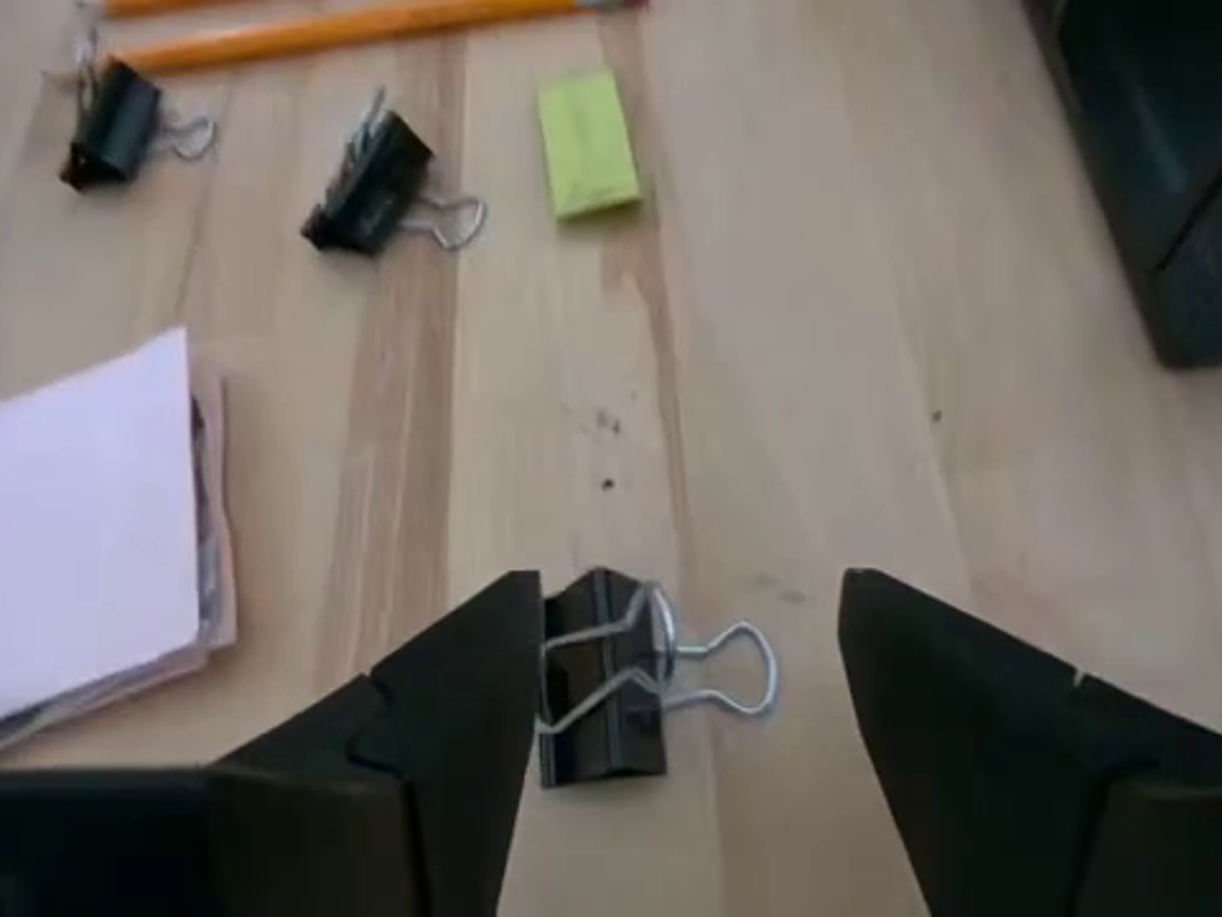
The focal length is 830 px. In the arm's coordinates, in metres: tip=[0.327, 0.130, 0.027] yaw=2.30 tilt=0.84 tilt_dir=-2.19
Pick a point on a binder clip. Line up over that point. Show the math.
Binder clip: pixel (609, 650)
Where the gripper would land: (723, 667)
Gap right in the picture ~ -0.019 m
Gap up in the picture ~ 0.002 m
Picture right, in the arm's axes = (cos(yaw), sin(yaw)) = (cos(2.30), sin(2.30)) = (-0.666, 0.746)
Picture up, in the arm's axes = (-sin(yaw), cos(yaw)) = (-0.746, -0.666)
Move = gap right * picture right + gap up * picture up = -0.019 * (-0.666, 0.746) + 0.002 * (-0.746, -0.666) = (0.011, -0.016) m
Target = tip + move = (0.327, 0.130) + (0.011, -0.016) = (0.338, 0.114) m
Distance to move = sqrt(0.011**2 + (-0.016)**2) = 0.019 m
Lined up already (within 0.02 m)? 0.019 < 0.02, so yes
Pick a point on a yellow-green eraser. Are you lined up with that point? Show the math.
Yellow-green eraser: pixel (591, 177)
Where the gripper would land: (723, 667)
Gap right in the picture ~ -0.023 m
Gap up in the picture ~ 0.109 m
Picture right, in the arm's axes = (cos(yaw), sin(yaw)) = (cos(2.30), sin(2.30)) = (-0.666, 0.746)
Picture up, in the arm's axes = (-sin(yaw), cos(yaw)) = (-0.746, -0.666)
Move = gap right * picture right + gap up * picture up = -0.023 * (-0.666, 0.746) + 0.109 * (-0.746, -0.666) = (-0.066, -0.090) m
Target = tip + move = (0.327, 0.130) + (-0.066, -0.090) = (0.261, 0.040) m
Distance to move = sqrt((-0.066)**2 + (-0.090)**2) = 0.112 m
Lined up (within 0.02 m)? 0.112 >= 0.02, so no
